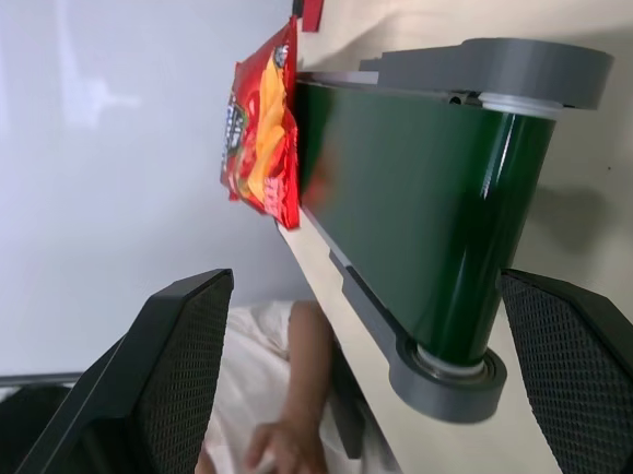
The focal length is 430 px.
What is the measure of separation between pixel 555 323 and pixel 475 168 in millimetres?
47

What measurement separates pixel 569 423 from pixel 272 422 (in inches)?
22.30

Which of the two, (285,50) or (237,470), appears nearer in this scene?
(285,50)

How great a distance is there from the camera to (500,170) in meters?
0.107

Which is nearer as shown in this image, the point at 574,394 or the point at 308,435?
the point at 574,394

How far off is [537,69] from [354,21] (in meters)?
0.355

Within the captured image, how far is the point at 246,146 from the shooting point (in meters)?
0.381

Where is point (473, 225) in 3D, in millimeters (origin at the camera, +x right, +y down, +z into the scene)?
(41, -3, 113)

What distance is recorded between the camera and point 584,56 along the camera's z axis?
0.324ft

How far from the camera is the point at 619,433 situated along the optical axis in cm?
6.1

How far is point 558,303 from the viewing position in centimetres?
7.6

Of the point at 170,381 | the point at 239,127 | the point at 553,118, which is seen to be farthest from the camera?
the point at 239,127

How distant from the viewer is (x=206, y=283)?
91mm

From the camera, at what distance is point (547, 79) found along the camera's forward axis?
9.9 centimetres

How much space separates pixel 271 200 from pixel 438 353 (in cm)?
23.3

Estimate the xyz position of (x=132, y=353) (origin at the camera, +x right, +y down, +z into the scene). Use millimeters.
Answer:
(-28, 18, 65)

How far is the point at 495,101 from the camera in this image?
0.106 meters

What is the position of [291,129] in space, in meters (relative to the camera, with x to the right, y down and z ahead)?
(-0.017, -0.074, 0.300)

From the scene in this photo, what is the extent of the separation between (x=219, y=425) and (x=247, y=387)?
8.6cm

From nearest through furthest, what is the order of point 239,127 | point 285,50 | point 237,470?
1. point 285,50
2. point 239,127
3. point 237,470

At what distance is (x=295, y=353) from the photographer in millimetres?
703

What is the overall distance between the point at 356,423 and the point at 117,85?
0.730 meters

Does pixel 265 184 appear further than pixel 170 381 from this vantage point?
Yes
